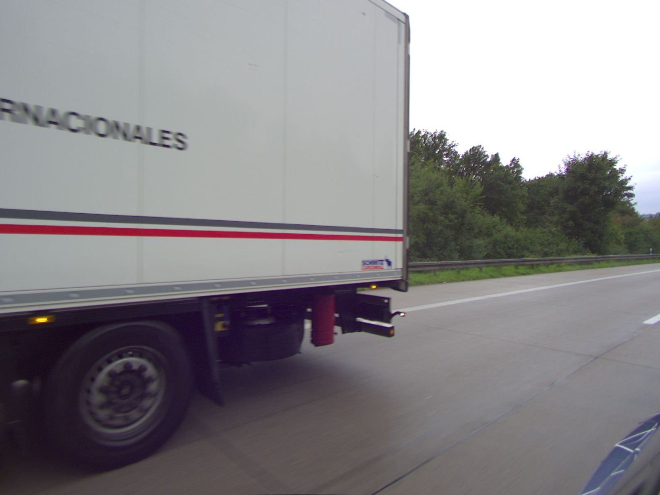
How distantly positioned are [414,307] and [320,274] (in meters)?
6.25

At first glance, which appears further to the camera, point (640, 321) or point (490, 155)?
point (490, 155)

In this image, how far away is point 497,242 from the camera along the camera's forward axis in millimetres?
30666

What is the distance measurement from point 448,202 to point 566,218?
19.2 meters

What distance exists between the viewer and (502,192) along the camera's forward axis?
74.4 meters

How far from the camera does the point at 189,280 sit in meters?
2.72

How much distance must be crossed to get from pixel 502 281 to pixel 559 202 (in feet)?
96.1

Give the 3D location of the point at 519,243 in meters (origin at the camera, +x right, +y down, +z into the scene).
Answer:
(13.74, -0.32, 31.07)

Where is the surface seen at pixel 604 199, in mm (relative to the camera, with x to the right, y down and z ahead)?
(25378, -4335, 39939)

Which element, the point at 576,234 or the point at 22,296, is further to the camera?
the point at 576,234

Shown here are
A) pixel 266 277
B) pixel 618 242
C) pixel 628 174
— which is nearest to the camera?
pixel 266 277

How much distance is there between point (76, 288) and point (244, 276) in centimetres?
113

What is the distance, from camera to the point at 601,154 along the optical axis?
39364mm

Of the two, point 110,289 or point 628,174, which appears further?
point 628,174

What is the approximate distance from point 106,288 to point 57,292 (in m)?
0.25

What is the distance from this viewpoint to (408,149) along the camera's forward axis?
475 centimetres

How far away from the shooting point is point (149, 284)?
2.53 m

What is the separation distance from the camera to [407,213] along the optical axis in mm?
25027

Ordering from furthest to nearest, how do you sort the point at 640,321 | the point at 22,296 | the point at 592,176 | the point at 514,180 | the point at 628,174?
the point at 514,180 → the point at 628,174 → the point at 592,176 → the point at 640,321 → the point at 22,296

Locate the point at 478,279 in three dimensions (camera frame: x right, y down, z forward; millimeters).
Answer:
(6202, 1273, 17805)

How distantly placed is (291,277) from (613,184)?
42.9m

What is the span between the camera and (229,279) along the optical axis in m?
2.91

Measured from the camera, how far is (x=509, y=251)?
30.1 metres
